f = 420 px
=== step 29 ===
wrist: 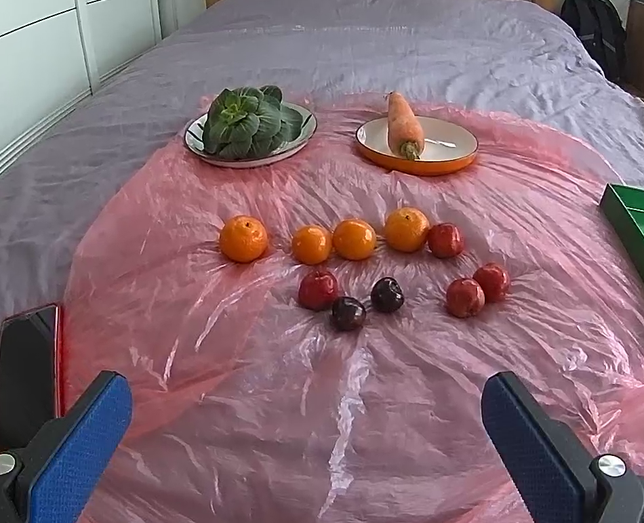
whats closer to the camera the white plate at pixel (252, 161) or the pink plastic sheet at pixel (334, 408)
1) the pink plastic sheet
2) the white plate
1
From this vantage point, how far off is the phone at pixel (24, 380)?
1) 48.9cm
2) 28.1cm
2
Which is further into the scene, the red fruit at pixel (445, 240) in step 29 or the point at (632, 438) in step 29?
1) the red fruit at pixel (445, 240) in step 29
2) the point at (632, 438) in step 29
1
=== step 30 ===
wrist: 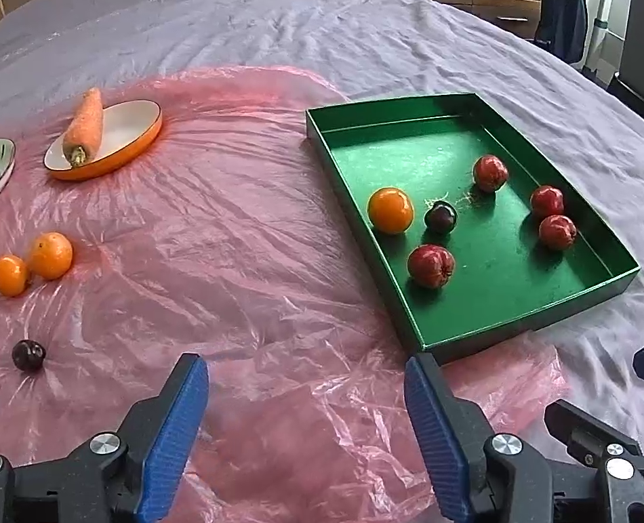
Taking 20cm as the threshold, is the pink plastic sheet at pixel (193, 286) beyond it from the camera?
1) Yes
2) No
1
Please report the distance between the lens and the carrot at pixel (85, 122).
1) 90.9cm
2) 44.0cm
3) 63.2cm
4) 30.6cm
2
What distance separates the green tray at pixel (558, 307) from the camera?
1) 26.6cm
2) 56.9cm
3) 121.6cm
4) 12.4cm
1
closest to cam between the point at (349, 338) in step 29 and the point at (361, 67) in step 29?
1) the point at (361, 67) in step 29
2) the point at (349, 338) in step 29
2
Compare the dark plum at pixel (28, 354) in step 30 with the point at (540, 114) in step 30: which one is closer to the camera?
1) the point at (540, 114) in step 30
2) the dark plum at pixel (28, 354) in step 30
2
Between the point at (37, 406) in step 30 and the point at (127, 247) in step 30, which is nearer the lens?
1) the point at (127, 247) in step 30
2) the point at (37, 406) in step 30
2
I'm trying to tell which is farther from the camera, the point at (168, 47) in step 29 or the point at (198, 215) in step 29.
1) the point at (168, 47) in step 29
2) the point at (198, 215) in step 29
1
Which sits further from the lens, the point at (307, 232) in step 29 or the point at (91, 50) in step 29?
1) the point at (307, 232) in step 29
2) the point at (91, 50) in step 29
2
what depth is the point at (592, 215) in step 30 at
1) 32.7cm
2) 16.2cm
1
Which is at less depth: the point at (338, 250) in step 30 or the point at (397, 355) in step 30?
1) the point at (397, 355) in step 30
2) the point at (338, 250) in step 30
1
